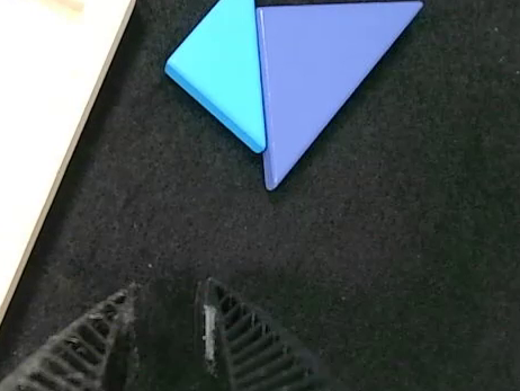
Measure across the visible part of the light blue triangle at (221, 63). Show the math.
Actual span ≈ 2.6 cm
Edge pixels: (164, 68), (258, 61)
Span in pixels = sqrt((258 - 164)^2 + (68 - 61)^2) = 94 px
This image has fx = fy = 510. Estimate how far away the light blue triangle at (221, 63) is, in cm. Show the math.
Depth = focal length * actual span / span in pixels = 510 * 2.6 / 94 = 14.1 cm
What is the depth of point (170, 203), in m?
0.14
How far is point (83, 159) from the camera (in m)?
0.14
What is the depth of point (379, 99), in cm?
15.3
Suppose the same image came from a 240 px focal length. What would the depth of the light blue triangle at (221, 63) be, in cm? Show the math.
Depth = focal length * actual span / span in pixels = 240 * 2.6 / 94 = 6.6 cm
